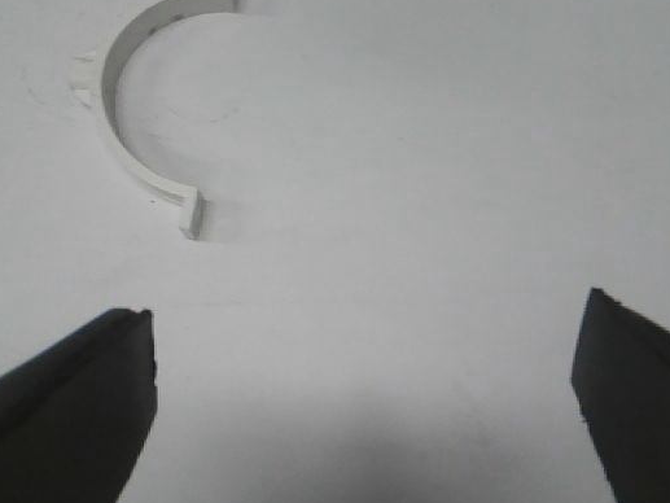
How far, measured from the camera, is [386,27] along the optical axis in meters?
0.35

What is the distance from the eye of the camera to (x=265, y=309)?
0.31 meters

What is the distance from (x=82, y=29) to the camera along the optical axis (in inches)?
13.58

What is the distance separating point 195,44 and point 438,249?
0.566ft

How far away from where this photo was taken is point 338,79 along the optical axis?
0.34 metres

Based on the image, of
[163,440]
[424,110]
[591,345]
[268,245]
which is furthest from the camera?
[424,110]

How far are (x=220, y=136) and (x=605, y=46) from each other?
0.733 ft

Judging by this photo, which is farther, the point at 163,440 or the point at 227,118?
the point at 227,118

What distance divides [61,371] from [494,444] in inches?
9.75

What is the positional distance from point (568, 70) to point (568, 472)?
21.0 cm

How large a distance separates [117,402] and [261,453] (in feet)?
0.68

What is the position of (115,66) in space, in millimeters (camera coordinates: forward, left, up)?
(332, 114, 96)

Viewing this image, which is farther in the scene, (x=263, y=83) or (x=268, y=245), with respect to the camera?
(x=263, y=83)

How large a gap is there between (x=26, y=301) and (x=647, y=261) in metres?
0.30

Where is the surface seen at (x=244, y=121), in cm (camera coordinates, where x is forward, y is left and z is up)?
(33.4, 4.8, 6.9)

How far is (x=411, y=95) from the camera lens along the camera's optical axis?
1.120ft

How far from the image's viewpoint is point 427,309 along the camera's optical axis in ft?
1.03

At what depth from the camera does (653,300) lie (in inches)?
12.44

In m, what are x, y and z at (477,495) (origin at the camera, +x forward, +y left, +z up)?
(0.293, -0.064, -0.109)

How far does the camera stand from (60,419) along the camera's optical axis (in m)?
0.09

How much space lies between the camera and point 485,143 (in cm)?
33.6

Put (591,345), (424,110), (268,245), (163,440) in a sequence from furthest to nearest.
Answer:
(424,110) → (268,245) → (163,440) → (591,345)

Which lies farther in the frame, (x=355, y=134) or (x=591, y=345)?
(x=355, y=134)
